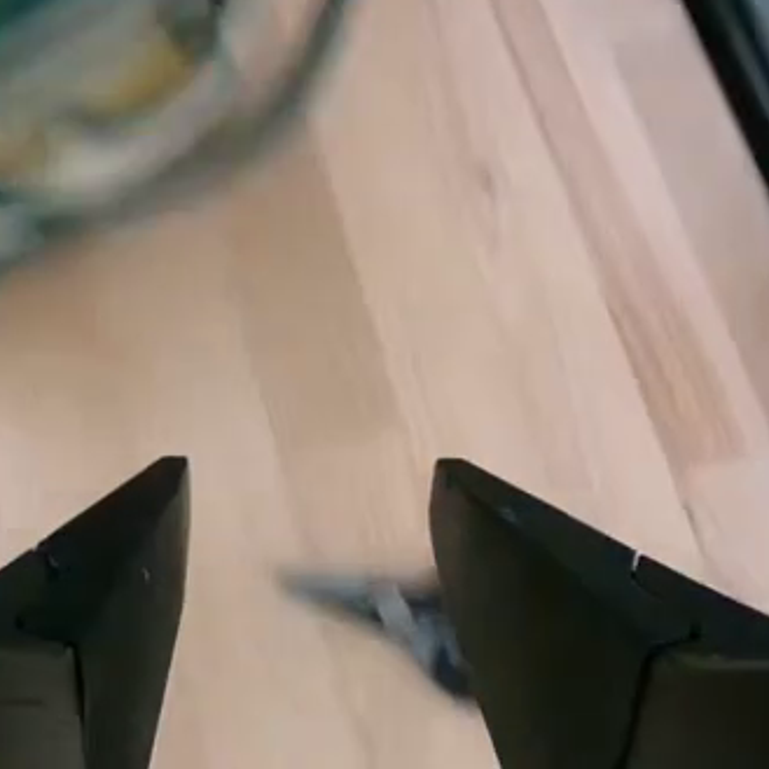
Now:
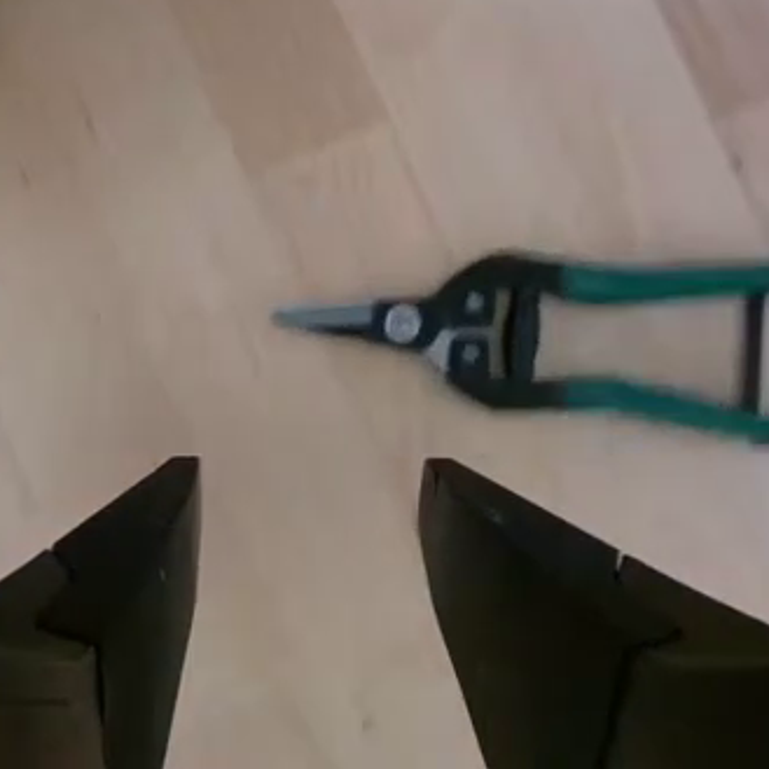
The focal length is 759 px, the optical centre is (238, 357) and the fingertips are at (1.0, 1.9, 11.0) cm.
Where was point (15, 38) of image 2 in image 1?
[103, 306]
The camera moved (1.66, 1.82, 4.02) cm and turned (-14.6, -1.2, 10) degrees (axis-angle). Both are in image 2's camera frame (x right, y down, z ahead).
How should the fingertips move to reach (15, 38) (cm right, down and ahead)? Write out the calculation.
In image 1: (103, 306)
Lens distortion: small
Without the rotation = (103, 306) rotated by (14.6, 1.2, -10) degrees = (89, 130)
Disparity in y = 130 - 38 = 92 px
Pixels from centre = 130 - 357 = -227 px
Depth = (focal length * move down - pixels from centre * move ahead) / disparity = (759 * 1.82 - (-227) * 4.02) / 92 = (1381.38 - (-912.54)) / 92 = 2293.92 / 92 = 24.9 cm
Right of the camera: about -7.4 cm
Down from the camera: about -10.6 cm
Offset = (right, down, depth) - fingertips = (-7.4, -10.6, 24.9) - (1.0, 1.9, 11.0) = (-8.4, -12.5, 13.9) cm
Would the fingertips close on that exact spot? no
